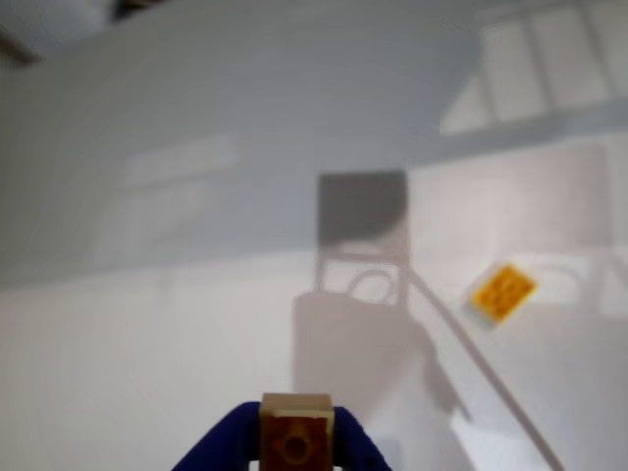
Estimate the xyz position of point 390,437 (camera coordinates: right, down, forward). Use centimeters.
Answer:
(4.5, 11.5, 19.9)

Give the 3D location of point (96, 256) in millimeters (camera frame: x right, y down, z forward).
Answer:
(-193, 15, 307)

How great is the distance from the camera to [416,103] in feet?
0.724

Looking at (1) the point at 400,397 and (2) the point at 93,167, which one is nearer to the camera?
(1) the point at 400,397

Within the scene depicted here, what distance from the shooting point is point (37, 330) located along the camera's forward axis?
32.3cm

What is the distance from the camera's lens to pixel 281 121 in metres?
0.253

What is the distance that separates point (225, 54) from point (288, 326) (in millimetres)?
225

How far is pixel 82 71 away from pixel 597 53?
1.423ft

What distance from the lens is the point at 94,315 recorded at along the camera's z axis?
0.298 metres

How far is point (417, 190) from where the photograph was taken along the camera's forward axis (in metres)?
0.213

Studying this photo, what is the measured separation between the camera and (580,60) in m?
0.192

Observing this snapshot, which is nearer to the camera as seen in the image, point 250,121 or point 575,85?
point 575,85

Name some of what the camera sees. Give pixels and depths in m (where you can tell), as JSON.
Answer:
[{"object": "tan brick", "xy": [295, 432]}, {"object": "white counter", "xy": [148, 324], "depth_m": 0.271}, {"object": "yellow brick", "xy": [502, 291]}]

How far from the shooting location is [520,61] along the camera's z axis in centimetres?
20.3

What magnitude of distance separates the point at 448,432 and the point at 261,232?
0.169 m

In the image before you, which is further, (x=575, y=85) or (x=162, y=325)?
(x=162, y=325)

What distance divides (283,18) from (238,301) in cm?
22.2

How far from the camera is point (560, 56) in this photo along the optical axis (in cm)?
19.6
